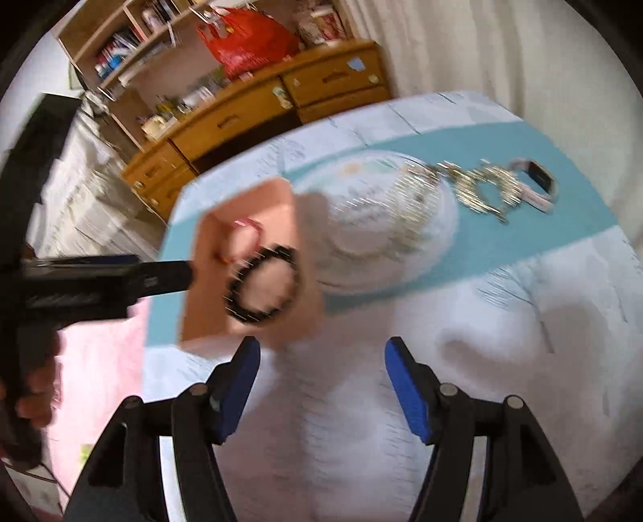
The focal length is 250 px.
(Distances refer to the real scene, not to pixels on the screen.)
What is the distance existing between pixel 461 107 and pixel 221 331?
19.37 inches

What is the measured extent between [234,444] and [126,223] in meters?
1.209

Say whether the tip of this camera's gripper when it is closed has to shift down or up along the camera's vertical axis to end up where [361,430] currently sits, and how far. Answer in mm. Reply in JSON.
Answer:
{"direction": "down", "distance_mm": 77}

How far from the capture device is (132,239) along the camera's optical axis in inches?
38.35

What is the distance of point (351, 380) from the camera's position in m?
0.175

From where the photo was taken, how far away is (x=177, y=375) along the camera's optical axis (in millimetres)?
230

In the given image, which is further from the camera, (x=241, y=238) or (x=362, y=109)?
(x=362, y=109)

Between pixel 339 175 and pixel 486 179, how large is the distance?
18.0 cm

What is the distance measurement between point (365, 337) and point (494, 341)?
0.104 metres

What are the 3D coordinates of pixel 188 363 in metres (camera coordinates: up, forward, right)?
(-0.098, 0.233, -0.150)

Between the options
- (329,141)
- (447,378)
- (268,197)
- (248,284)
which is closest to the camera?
(447,378)

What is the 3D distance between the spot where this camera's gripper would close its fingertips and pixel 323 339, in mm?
71

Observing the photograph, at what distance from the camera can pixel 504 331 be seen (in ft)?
0.485

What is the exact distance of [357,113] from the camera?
1.203 ft

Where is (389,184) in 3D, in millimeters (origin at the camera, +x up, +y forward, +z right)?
(103, 256, 75)

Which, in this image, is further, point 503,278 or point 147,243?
point 147,243

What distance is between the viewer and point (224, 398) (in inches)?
2.82

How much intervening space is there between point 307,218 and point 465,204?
0.567 ft

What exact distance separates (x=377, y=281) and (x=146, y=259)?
4.482 feet

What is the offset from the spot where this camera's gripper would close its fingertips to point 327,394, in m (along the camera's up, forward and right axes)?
(-0.055, 0.046, 0.002)

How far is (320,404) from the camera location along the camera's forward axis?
0.173m

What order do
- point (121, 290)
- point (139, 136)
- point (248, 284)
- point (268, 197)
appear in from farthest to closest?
point (139, 136)
point (268, 197)
point (248, 284)
point (121, 290)

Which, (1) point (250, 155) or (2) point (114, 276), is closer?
(2) point (114, 276)

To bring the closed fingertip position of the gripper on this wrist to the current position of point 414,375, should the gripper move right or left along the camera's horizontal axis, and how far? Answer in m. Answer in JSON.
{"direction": "right", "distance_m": 0.034}

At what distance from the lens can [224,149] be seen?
0.855 metres

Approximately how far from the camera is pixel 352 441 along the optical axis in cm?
15.1

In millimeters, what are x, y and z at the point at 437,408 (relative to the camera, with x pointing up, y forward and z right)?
(-45, 68, 39)
